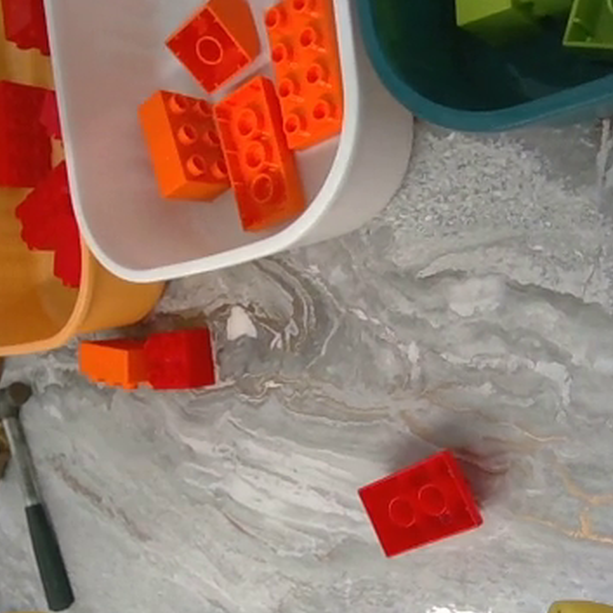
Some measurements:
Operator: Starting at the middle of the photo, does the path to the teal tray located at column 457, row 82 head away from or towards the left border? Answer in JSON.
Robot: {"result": "away from"}
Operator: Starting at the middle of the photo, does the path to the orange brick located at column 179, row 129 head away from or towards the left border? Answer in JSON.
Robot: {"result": "towards"}
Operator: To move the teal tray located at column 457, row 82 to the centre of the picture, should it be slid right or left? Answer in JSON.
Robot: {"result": "left"}
